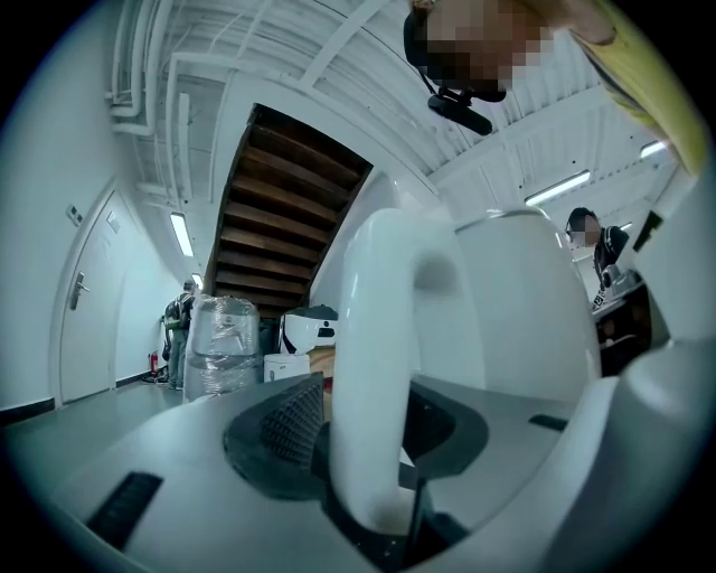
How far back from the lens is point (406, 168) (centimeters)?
Point (406, 168) has a depth from the camera of 150.3 cm.
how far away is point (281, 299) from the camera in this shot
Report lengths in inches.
The depth of point (281, 299) is 93.7 in.
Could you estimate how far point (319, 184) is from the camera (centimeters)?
The range from the camera to point (319, 184) is 156.3 cm.
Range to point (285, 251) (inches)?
Point (285, 251) appears at a camera distance of 74.3 in.
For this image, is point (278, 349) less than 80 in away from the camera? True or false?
True.
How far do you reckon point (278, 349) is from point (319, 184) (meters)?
The estimated distance from point (319, 184) to point (278, 349) is 1.712 m.
